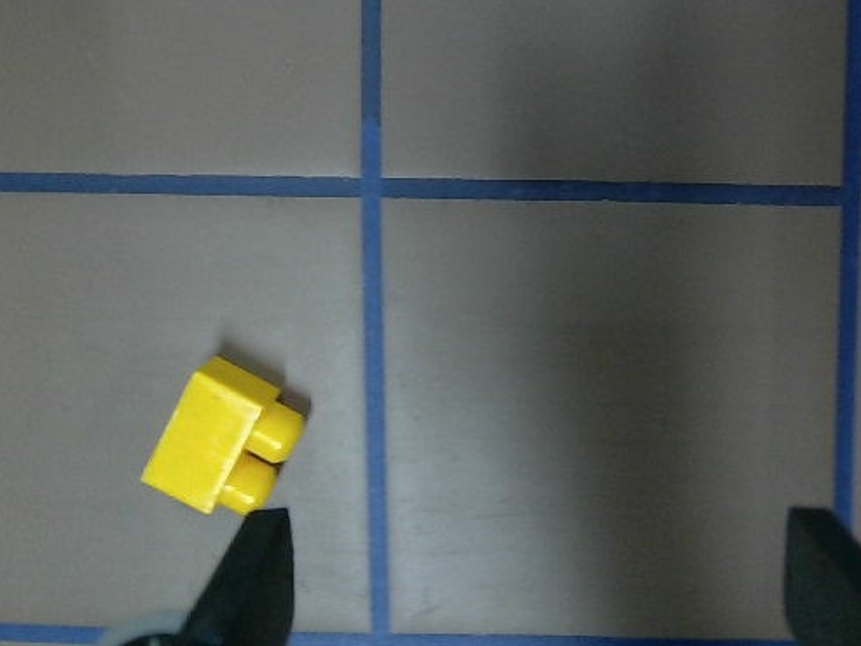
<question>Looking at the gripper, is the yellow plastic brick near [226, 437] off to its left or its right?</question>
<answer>left</answer>
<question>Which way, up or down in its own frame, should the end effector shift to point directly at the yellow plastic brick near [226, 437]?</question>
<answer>down</answer>
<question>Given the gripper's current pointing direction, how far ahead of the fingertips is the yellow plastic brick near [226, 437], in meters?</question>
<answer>roughly 0.220 meters</answer>
